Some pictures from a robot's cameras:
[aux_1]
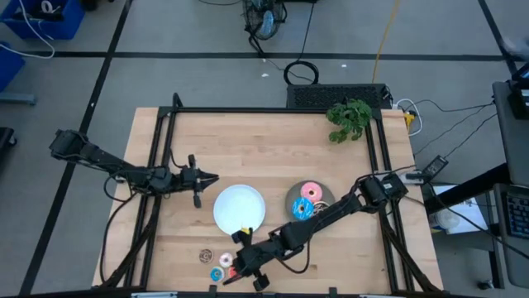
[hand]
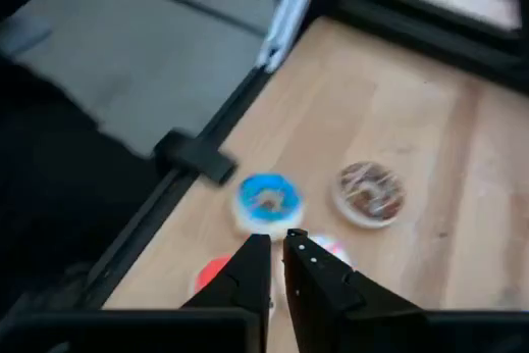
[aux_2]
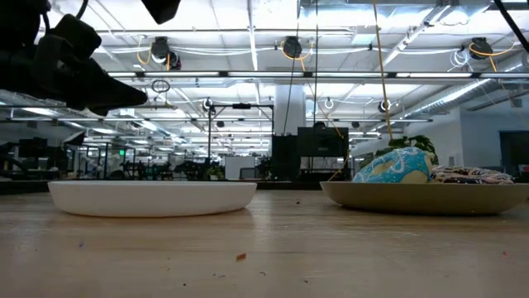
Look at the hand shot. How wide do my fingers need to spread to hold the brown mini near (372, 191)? 46 mm.
